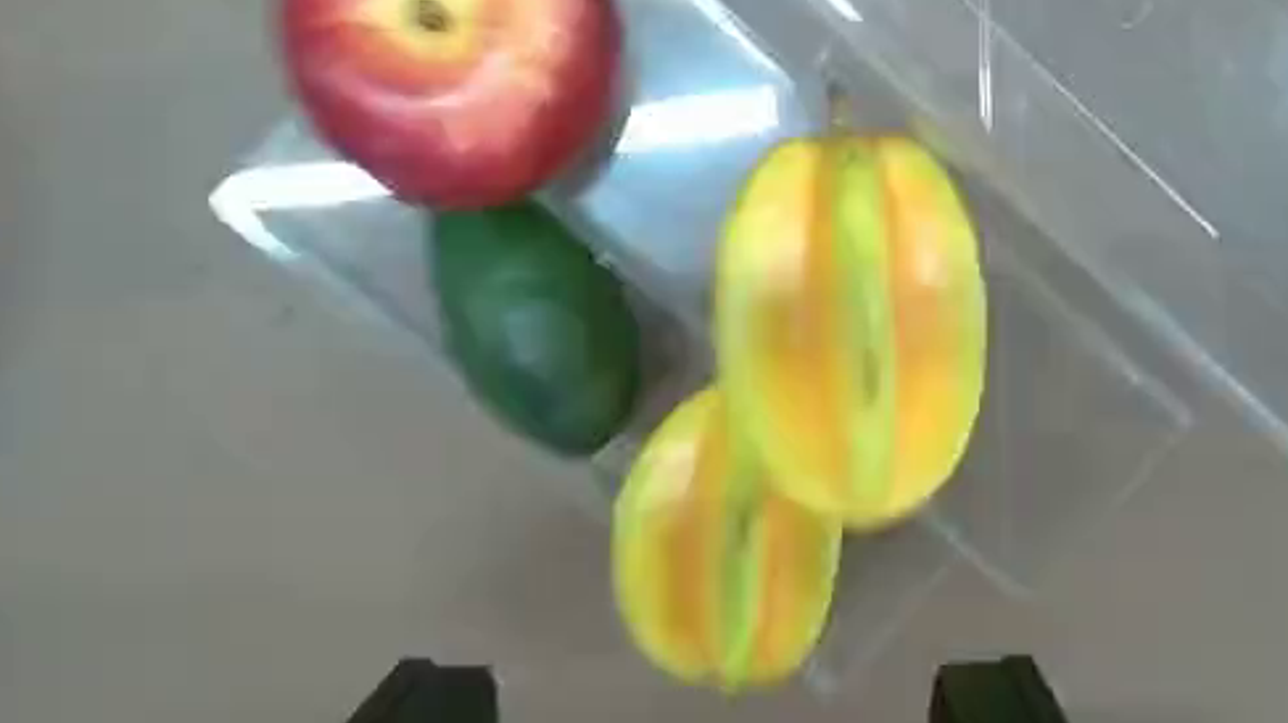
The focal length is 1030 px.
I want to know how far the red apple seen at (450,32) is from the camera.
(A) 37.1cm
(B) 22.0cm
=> B
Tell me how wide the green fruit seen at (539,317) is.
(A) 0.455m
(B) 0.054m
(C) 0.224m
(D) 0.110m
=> B
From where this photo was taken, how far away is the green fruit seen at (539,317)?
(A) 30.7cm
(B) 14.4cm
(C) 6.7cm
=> A
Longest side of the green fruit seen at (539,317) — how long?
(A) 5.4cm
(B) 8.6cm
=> B
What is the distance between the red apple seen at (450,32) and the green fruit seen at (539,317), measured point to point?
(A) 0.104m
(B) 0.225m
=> A
